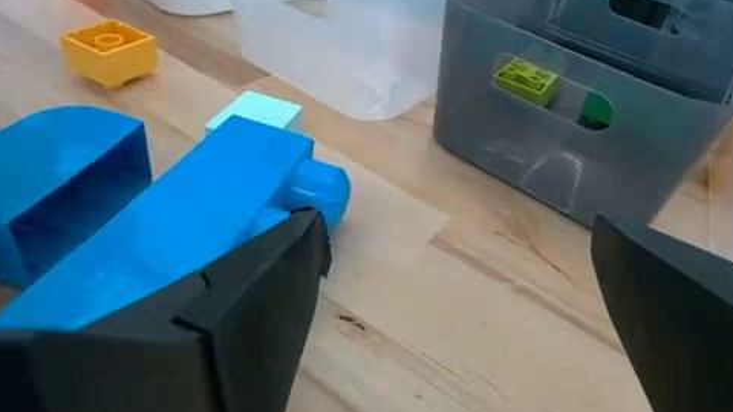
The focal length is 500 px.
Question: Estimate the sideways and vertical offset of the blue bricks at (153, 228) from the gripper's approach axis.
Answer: 92 mm to the left, 23 mm down

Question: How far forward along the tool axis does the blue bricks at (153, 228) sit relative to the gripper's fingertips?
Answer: Around 40 mm

